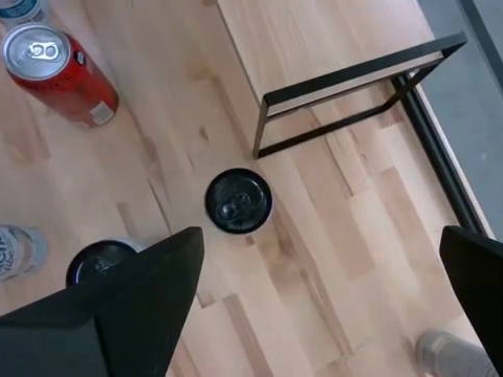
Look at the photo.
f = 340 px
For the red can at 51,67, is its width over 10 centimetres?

no

